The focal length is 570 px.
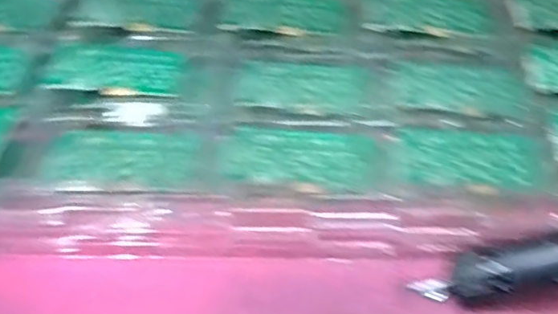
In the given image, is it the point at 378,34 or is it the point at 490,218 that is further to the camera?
the point at 378,34

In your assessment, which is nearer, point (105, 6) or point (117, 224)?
point (117, 224)

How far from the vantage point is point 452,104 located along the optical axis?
39.9cm

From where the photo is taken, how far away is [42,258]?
13.96 inches

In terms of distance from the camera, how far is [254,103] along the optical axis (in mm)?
415

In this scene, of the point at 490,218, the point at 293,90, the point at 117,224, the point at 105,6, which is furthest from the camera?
the point at 105,6

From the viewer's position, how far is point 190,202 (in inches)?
14.56

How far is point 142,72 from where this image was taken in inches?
16.89

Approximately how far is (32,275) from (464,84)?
31.2 cm

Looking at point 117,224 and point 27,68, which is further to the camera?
point 27,68

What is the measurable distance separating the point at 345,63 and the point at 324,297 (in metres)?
0.185

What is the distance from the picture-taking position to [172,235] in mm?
359

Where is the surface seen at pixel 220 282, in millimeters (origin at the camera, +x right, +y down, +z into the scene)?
(-34, 75, 344)

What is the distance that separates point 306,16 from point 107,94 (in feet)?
0.548

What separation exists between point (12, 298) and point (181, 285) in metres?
0.097

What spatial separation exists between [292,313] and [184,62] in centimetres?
20.8

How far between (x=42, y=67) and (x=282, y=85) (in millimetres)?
177

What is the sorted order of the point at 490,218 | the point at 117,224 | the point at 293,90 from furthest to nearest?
1. the point at 293,90
2. the point at 117,224
3. the point at 490,218

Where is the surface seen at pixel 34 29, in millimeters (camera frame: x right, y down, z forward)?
(-189, -100, 465)

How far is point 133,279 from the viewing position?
34.5 centimetres

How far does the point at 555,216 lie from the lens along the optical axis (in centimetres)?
32.0

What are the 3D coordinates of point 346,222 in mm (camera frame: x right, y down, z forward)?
(41, 39, 336)

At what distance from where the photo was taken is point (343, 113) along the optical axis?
405 millimetres
